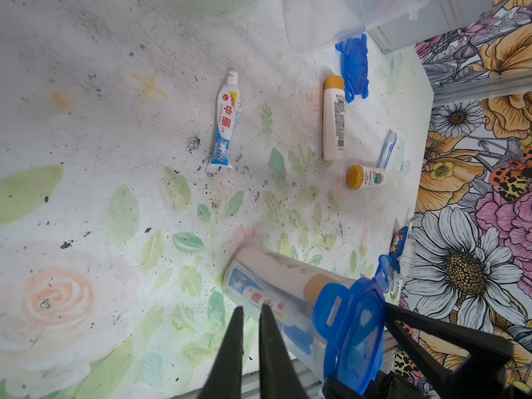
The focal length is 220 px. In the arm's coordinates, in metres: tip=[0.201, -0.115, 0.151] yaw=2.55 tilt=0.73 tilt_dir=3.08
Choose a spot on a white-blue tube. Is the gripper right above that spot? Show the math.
White-blue tube: at (226, 120)
Spot straight below the gripper: (158, 235)
Offset right in the picture: about 0.068 m
Offset up in the picture: about 0.103 m
Picture right, in the arm's axes = (cos(yaw), sin(yaw)) = (cos(2.55), sin(2.55)) = (-0.830, 0.558)
Picture up, in the arm's axes = (-sin(yaw), cos(yaw)) = (-0.558, -0.830)
Move = offset right * picture right + offset up * picture up = 0.068 * (-0.830, 0.558) + 0.103 * (-0.558, -0.830) = (-0.114, -0.048) m
Goal = tip + move = (0.201, -0.115) + (-0.114, -0.048) = (0.087, -0.163) m
Length of the move = sqrt((-0.114)^2 + (-0.048)^2) = 0.124 m
Lined up (within 0.02 m)? 0.124 >= 0.02, so no
